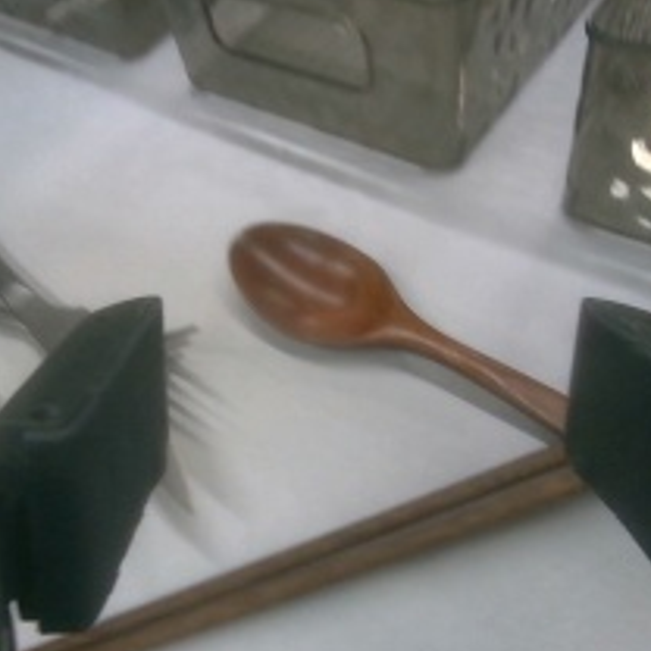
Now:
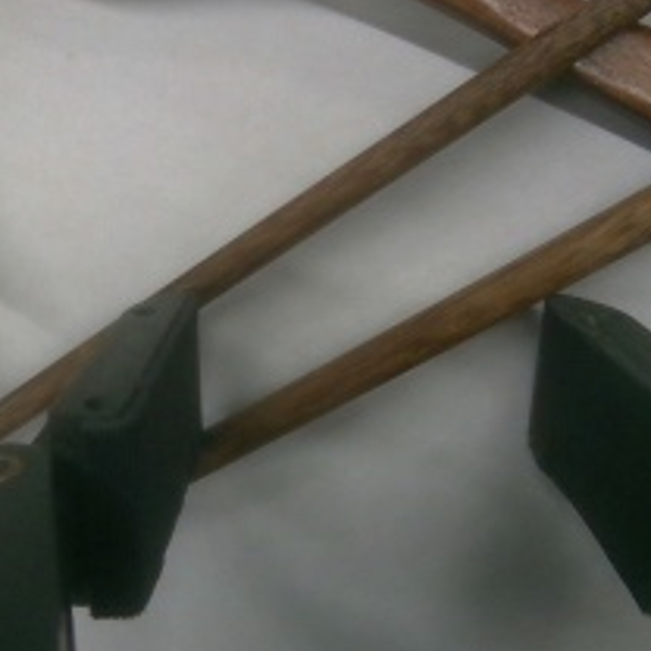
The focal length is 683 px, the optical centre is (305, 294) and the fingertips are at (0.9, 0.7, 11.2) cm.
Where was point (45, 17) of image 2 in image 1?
[272, 363]
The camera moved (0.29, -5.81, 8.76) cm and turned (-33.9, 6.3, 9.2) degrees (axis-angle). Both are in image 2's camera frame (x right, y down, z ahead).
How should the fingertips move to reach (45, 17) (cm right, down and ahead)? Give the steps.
In image 1: (272, 363)
Lens distortion: small
Without the rotation = (272, 363) rotated by (33.9, -6.3, -9.2) degrees = (162, -59)
Disparity in x = 162 - 45 = 117 px
Pixels from centre = 162 - 305 = -143 px
Depth = (focal length * move right - pixels from centre * move ahead) / disparity = (683 * 0.29 - (-143) * 8.76) / 117 = (198.07 - (-1252.68)) / 117 = 1450.75 / 117 = 12.4 cm
Right of the camera = (x - centre x) * depth / focal length = (45 - 305) * 12.4 / 683 = -4.7 cm
Down from the camera = (y - centre y) * depth / focal length = (17 - 294) * 12.4 / 683 = -5.0 cm
From the fingertips = (right, down, depth) - fingertips = (-4.7, -5.0, 12.4) - (0.9, 0.7, 11.2) = (-5.6, -5.7, 1.2) cm
Would closing now pinch that exact spot? no
